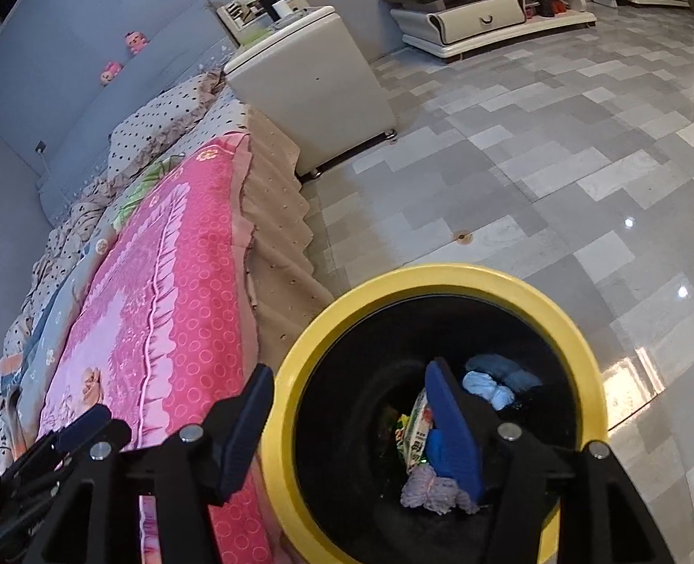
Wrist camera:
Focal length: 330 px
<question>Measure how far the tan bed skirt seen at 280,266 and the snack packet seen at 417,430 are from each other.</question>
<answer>It comes to 14.5 in.</answer>
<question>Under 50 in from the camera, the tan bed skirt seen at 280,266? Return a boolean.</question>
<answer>true</answer>
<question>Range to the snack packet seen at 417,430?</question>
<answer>14.9 in or so.</answer>
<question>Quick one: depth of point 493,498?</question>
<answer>Approximately 2.4 in.</answer>
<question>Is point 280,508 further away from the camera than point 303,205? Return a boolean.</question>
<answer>false</answer>
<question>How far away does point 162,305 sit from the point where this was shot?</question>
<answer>Roughly 14.6 in.</answer>
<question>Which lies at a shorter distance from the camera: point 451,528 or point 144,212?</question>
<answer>Point 451,528 is closer.</answer>
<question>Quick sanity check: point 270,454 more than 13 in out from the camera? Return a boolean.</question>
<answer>false</answer>
